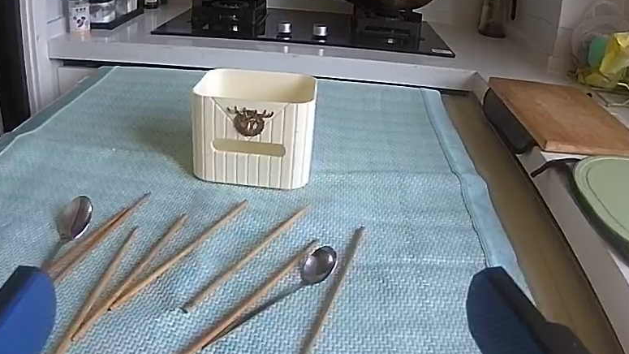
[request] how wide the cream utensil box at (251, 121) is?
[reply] Roughly 6.2 inches.
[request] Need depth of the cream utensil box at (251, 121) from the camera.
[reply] Approximately 25.3 inches.
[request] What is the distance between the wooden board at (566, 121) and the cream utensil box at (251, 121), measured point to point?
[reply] It's about 20.7 inches.
